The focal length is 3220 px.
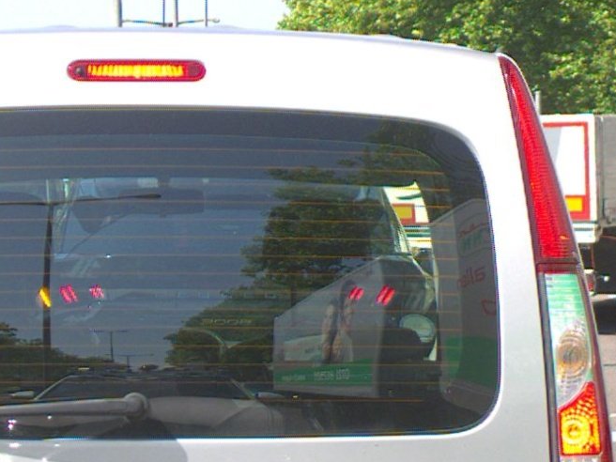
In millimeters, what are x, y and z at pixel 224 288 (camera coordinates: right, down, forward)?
(-136, 93, 5261)

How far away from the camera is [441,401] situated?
216 inches

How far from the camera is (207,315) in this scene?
532cm

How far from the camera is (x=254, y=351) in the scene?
534 cm

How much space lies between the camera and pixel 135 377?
16.2 ft

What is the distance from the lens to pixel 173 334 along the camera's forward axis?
17.1 feet

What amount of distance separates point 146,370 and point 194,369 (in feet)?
0.37

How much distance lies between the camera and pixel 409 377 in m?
5.69

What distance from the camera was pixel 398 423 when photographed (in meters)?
5.44

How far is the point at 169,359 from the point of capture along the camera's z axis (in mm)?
5985

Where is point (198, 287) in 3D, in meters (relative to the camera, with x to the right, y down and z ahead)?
(-0.18, 0.09, 5.22)

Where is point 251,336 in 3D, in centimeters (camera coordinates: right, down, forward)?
(-9, 17, 531)

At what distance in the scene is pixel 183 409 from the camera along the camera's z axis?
5318 millimetres
